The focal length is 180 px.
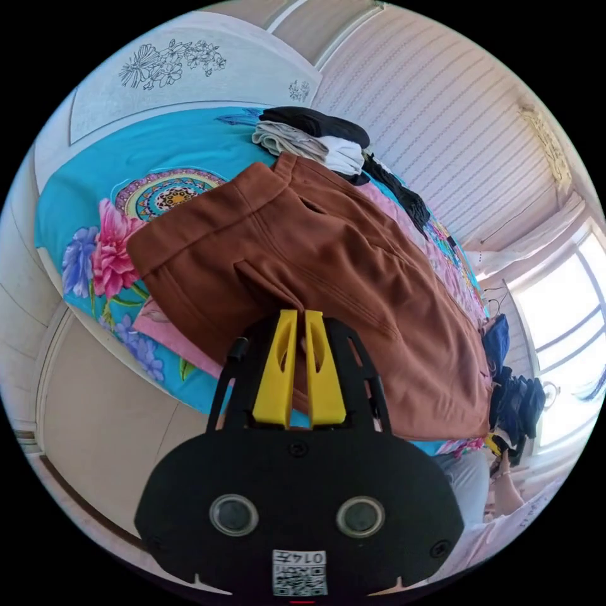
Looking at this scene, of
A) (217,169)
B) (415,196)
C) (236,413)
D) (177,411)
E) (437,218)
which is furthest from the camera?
(437,218)

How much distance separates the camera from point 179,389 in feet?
0.511

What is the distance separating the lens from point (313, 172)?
0.332m

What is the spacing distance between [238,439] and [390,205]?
801 mm

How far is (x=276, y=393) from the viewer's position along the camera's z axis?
6.8cm

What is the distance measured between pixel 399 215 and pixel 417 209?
0.458 meters

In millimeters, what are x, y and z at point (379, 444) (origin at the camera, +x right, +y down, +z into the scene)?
(24, 44, 45)

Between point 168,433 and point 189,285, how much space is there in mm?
704

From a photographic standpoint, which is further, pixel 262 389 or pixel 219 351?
pixel 219 351

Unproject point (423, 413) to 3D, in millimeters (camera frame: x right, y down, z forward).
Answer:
(201, 177, 233)

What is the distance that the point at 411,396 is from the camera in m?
0.222

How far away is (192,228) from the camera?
0.135 m

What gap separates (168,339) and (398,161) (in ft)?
7.175

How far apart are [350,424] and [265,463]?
1.34 inches

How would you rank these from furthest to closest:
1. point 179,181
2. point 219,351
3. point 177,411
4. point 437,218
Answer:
point 437,218, point 177,411, point 179,181, point 219,351

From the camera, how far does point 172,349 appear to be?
0.455 ft

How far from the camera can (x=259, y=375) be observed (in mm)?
75

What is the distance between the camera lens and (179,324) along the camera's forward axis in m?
0.134

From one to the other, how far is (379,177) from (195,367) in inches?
42.96

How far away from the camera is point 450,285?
60.4cm

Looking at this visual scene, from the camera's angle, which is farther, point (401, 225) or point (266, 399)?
point (401, 225)

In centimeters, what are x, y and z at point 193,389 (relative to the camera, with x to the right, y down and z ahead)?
(-12.3, 8.8, 16.0)

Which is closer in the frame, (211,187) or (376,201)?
(211,187)
